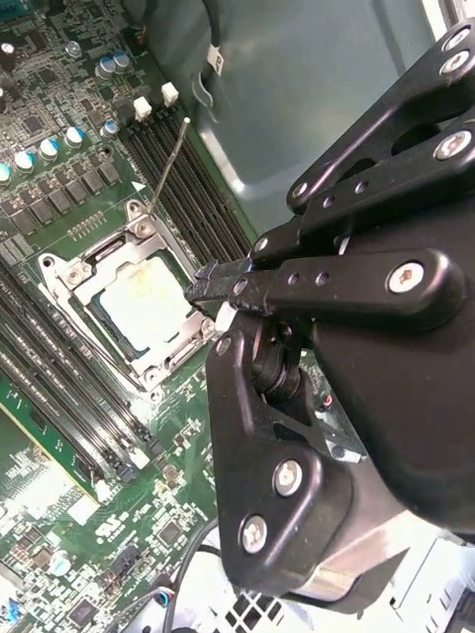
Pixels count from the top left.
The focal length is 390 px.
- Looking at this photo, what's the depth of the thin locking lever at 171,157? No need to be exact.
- About 229 mm.
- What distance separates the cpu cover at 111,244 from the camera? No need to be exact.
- About 212 mm.
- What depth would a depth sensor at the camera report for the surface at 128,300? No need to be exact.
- About 213 mm.
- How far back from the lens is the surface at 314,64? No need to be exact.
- About 167 mm.
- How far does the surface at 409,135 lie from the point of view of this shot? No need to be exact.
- About 94 mm.
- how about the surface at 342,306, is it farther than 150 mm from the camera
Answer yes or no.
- No.
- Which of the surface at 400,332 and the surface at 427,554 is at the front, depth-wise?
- The surface at 400,332.
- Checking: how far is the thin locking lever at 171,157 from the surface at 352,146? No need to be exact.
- About 153 mm.
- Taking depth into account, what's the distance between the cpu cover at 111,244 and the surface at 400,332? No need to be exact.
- About 179 mm.
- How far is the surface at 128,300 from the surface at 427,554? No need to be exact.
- About 239 mm.
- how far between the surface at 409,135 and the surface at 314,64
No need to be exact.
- About 97 mm.
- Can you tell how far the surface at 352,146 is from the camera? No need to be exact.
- About 101 mm.
